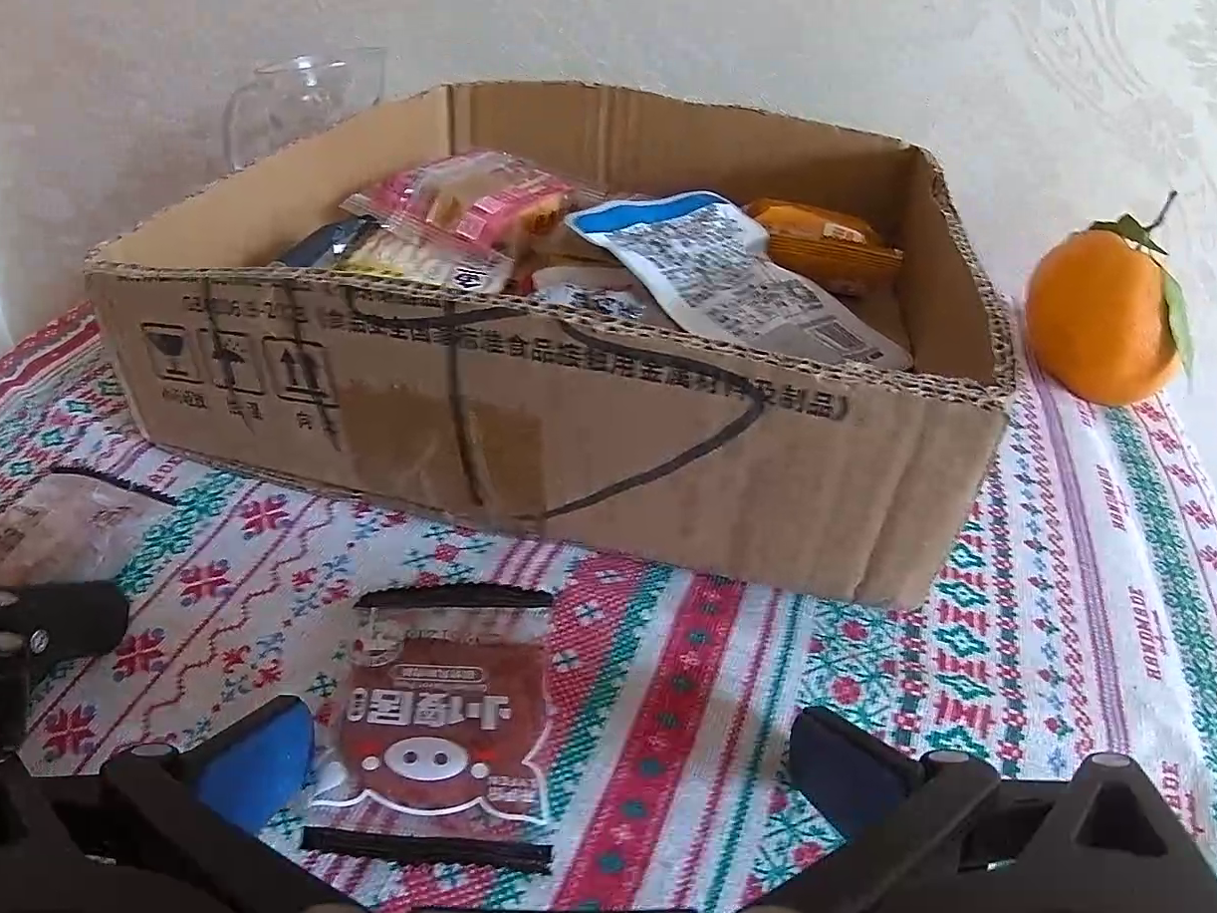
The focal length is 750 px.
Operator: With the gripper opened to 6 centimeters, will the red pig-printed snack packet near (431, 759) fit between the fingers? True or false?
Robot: True
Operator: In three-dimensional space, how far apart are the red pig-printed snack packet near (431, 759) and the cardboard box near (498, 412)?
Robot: 7.6 centimeters
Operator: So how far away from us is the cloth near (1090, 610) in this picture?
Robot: 18.2 centimeters
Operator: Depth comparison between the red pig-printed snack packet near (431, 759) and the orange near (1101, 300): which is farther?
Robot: The orange
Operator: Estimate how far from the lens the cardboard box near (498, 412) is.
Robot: 16.4 centimeters
